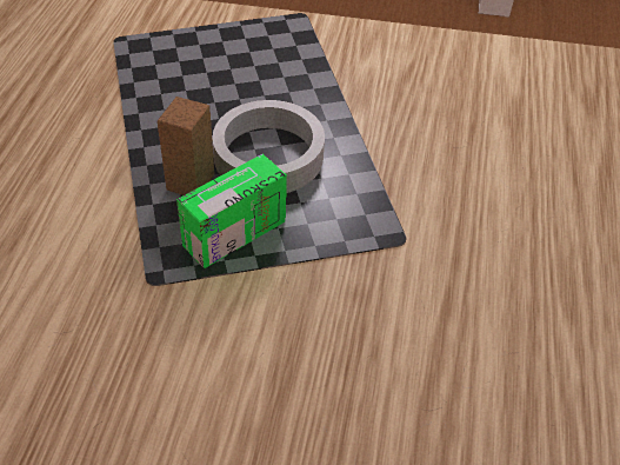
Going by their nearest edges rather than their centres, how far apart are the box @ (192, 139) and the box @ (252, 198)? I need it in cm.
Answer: around 3.4 cm
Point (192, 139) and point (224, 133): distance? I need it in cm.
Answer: around 7.4 cm
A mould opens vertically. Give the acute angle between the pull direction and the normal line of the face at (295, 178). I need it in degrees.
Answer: around 90°
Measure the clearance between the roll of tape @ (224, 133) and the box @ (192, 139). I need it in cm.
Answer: around 0.4 cm
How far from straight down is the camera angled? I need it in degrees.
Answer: around 42°
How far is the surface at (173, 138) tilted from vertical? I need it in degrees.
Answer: around 0°
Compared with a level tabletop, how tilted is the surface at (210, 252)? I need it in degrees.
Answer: around 90°
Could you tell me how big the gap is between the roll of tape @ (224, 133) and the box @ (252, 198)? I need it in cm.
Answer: around 0.7 cm
